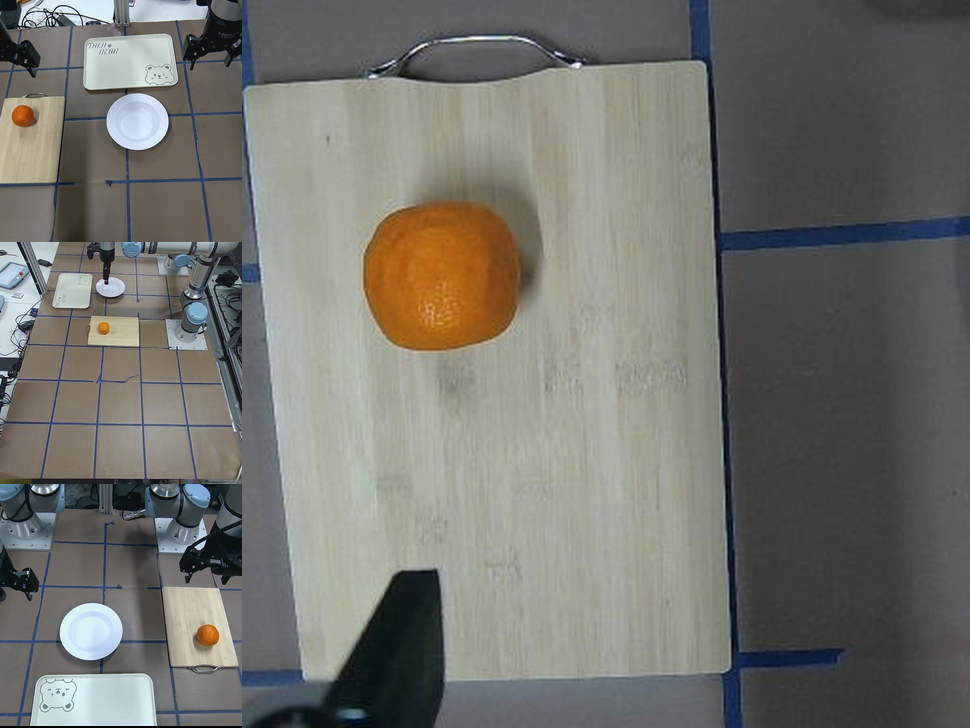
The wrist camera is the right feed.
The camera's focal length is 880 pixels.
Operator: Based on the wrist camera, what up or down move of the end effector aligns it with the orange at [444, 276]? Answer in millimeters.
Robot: up: 31 millimetres
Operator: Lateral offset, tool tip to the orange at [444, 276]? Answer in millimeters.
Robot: left: 99 millimetres
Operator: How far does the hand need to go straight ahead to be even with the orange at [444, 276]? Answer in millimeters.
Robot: 237 millimetres
